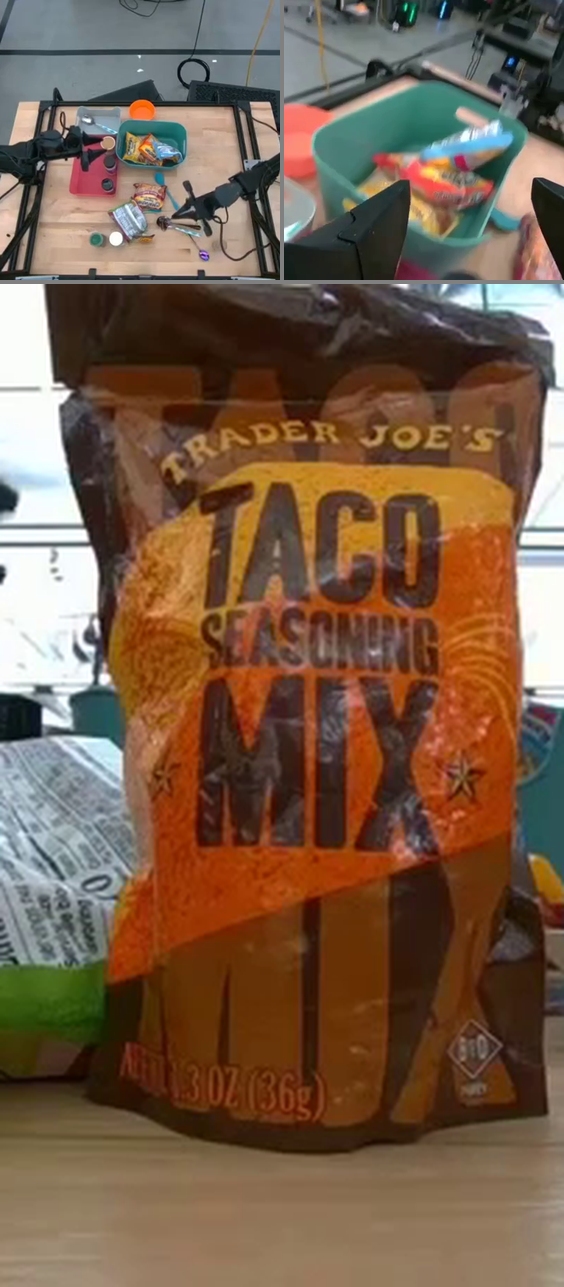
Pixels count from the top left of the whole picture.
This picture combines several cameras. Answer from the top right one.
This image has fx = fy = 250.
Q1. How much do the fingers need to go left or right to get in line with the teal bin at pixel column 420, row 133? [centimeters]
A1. 5.5 centimeters left

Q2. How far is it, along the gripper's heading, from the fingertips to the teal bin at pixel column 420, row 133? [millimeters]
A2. 328 millimeters

